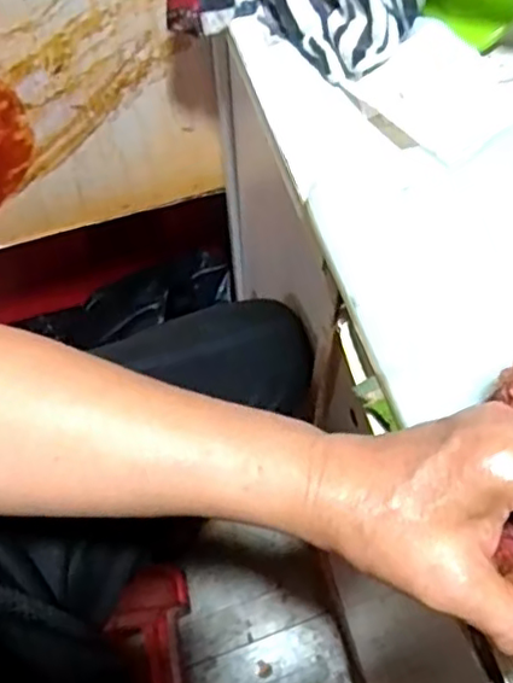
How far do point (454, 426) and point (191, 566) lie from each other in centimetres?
76.7

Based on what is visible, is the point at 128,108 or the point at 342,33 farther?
the point at 128,108

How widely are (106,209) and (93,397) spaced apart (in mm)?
521

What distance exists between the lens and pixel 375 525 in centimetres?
27.0

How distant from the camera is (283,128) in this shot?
47.9 cm

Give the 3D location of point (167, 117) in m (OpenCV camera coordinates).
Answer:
(-0.086, -0.217, 0.690)

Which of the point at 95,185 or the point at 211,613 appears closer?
the point at 95,185

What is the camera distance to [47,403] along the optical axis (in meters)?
0.283

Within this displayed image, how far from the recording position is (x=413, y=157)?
45.0 centimetres

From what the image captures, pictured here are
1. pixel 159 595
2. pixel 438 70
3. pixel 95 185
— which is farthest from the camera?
pixel 159 595

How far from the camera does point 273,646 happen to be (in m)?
0.941

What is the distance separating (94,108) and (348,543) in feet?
1.671

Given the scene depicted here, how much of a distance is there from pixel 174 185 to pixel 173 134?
0.071 meters

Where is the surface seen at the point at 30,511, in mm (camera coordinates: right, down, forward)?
(-92, 69, 296)

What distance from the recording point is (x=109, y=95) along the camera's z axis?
2.117ft

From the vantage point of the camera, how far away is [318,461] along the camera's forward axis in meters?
0.290

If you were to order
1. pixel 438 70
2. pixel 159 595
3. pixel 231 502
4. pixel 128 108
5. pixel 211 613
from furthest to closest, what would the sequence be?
1. pixel 211 613
2. pixel 159 595
3. pixel 128 108
4. pixel 438 70
5. pixel 231 502

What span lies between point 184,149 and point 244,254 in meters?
0.179

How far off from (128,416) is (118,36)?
0.422 meters

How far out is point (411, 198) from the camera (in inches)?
17.28

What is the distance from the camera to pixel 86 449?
28.3 cm

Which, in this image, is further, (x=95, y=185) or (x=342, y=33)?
(x=95, y=185)

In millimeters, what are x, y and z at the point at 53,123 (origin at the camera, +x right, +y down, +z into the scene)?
(-183, -198, 651)
